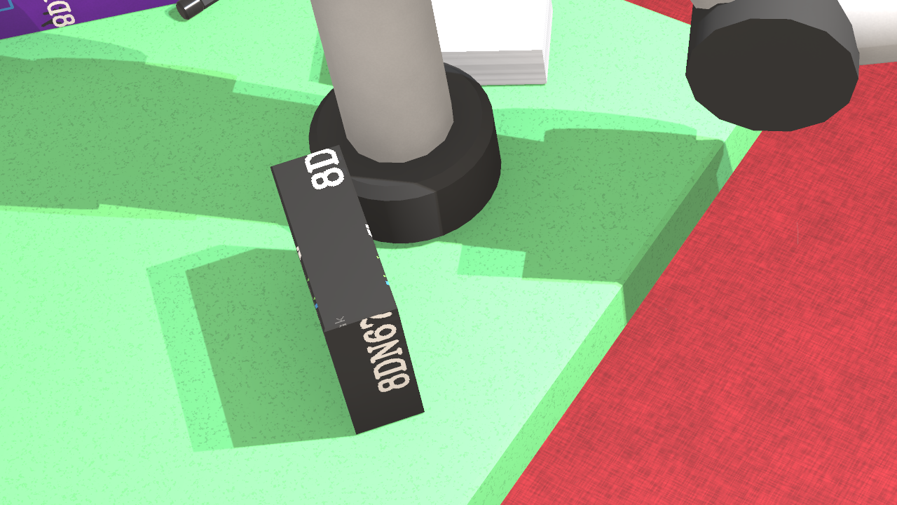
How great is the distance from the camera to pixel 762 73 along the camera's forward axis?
0.646 metres

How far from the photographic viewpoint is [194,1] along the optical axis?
86.3 centimetres

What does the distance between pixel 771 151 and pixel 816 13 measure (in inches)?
41.29

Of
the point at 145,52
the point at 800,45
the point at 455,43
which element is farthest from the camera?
the point at 145,52

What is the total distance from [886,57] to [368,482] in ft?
0.776

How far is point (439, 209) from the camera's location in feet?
2.491

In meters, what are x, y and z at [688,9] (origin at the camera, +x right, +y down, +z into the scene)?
(0.217, -0.220, 1.777)

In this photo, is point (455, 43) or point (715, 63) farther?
point (455, 43)

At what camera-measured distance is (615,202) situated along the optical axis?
0.776 metres

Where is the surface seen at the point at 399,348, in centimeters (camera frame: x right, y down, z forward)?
(-1.7, 3.4, 69.2)

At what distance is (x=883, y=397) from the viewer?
1.507 m

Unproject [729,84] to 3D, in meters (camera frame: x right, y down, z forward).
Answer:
(0.093, -0.056, 0.652)

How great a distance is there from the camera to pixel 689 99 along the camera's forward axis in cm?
80.3

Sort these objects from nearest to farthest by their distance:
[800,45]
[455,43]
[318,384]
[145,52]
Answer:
[800,45] → [318,384] → [455,43] → [145,52]

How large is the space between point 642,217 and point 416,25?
0.127m

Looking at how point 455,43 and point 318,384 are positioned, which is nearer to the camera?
point 318,384

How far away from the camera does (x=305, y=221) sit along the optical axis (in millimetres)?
702

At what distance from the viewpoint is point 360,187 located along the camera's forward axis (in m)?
0.754

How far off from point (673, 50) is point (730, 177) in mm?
847

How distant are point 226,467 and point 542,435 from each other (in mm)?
119

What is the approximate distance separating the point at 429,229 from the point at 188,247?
100mm

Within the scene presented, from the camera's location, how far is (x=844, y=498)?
4.787ft

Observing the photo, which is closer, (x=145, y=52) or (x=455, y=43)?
(x=455, y=43)
